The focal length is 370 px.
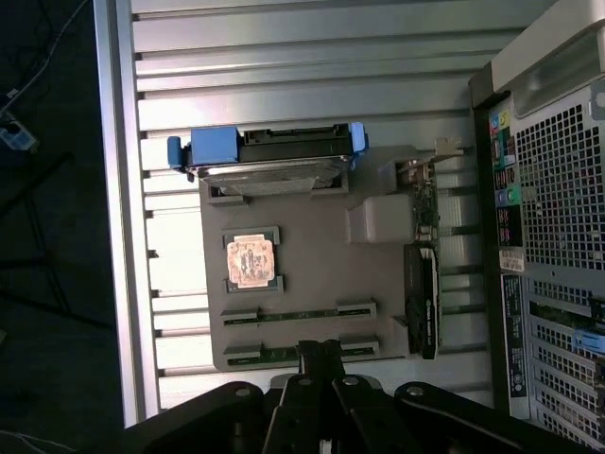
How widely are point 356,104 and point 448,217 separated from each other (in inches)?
5.77

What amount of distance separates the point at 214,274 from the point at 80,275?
3.353 feet

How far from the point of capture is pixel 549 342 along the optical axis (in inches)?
12.61

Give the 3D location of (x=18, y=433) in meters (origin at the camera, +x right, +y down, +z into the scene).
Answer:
(-0.918, 0.655, 1.196)

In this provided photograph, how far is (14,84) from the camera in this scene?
47.13 inches

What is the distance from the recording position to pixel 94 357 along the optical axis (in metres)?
1.182

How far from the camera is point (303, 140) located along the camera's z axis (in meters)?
0.217

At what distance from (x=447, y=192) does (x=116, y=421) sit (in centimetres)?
128.1

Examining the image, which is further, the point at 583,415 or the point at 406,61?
the point at 406,61

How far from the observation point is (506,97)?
32.6cm

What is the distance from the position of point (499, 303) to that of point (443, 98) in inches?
8.28

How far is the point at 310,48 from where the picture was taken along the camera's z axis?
1.231ft

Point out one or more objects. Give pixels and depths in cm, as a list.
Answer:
- square processor chip [251, 261]: 35.0 cm
- dark expansion card [423, 285]: 29.3 cm

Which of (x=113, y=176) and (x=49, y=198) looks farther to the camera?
(x=49, y=198)

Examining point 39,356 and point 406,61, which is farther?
point 39,356

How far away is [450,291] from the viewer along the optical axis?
1.232 feet

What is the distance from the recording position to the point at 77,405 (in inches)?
46.83

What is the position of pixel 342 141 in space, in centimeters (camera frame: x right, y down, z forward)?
(2.4, -5.3, 21.7)
